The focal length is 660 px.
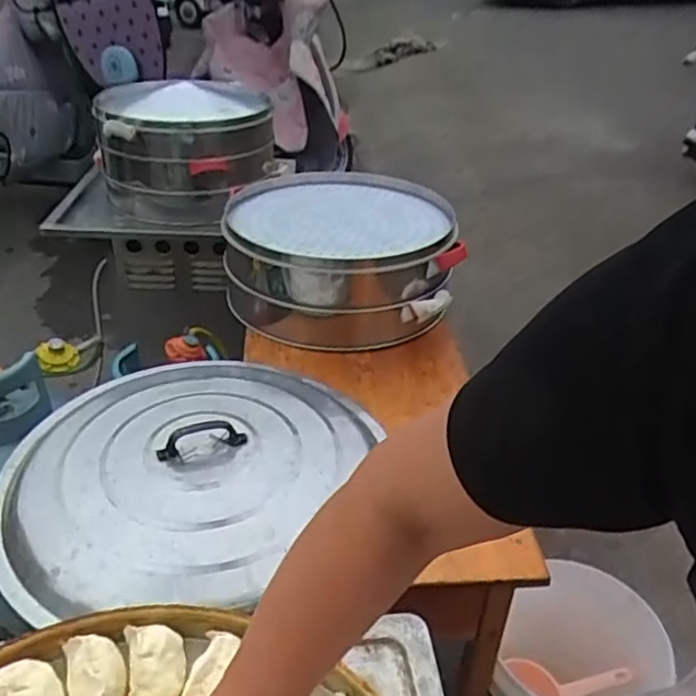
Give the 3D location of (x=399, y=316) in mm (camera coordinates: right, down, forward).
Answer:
(98, -59, 1247)

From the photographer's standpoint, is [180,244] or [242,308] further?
[180,244]

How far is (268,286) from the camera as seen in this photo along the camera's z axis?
142.0 cm

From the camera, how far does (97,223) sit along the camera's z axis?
5.540ft

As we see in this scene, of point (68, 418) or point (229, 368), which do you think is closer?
point (68, 418)

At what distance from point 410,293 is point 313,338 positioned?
209 mm

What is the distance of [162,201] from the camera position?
1.793 m

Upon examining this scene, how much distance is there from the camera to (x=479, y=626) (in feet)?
3.129

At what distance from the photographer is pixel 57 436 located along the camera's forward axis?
39.14 inches

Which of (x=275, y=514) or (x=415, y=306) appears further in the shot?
(x=415, y=306)

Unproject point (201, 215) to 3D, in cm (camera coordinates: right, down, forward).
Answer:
(-43.1, -39.2, 194.6)

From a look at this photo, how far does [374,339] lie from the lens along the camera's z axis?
1.266 meters

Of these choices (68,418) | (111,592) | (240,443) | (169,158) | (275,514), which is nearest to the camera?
(111,592)

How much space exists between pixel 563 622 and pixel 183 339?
0.893 m

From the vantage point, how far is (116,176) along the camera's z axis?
70.37 inches

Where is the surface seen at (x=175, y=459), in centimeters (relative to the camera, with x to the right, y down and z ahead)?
(-23.5, 15.2, 90.1)

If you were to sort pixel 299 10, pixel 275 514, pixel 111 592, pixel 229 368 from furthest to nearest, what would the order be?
pixel 299 10 → pixel 229 368 → pixel 275 514 → pixel 111 592

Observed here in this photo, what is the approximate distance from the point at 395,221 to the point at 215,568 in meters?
0.785

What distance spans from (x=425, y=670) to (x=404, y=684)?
0.027 meters

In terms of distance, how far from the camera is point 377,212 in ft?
4.465

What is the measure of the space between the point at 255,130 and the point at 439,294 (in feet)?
2.331

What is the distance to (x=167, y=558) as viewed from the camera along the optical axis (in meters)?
0.782

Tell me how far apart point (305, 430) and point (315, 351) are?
11.99 inches
